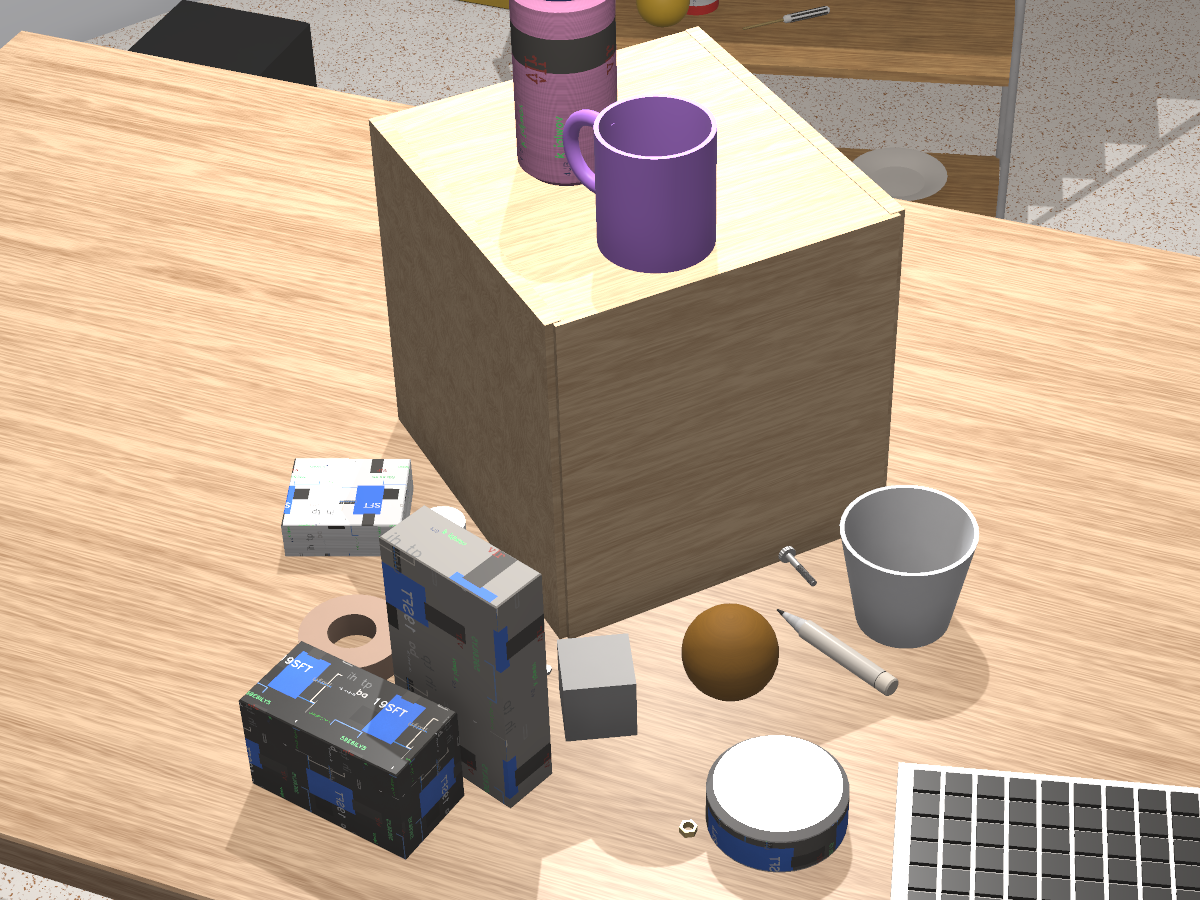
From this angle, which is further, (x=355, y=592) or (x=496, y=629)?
(x=355, y=592)

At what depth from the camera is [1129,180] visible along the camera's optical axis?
3628 millimetres

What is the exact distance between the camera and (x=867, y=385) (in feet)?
5.07

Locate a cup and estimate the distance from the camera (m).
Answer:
(907, 546), 1.566 m

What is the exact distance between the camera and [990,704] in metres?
1.50

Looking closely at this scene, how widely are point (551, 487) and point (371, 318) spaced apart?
0.41 m

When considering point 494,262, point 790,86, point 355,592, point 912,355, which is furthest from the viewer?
point 790,86

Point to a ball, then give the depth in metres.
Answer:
[730,652], 1.464 metres

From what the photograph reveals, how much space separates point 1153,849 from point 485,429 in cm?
49.9

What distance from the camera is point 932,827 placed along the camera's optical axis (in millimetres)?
1397

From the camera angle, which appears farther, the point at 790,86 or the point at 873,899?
the point at 790,86

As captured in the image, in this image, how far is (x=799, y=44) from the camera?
11.148 ft

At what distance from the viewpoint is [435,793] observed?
141.2 centimetres

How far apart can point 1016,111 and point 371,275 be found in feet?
6.99

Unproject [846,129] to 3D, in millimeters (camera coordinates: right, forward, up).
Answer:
(391, 3761, 508)

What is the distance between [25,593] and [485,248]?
412 mm

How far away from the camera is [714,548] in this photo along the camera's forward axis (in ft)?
5.14

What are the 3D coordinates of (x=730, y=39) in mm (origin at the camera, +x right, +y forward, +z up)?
(188, 3414, 591)

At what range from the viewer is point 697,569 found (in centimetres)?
157.1
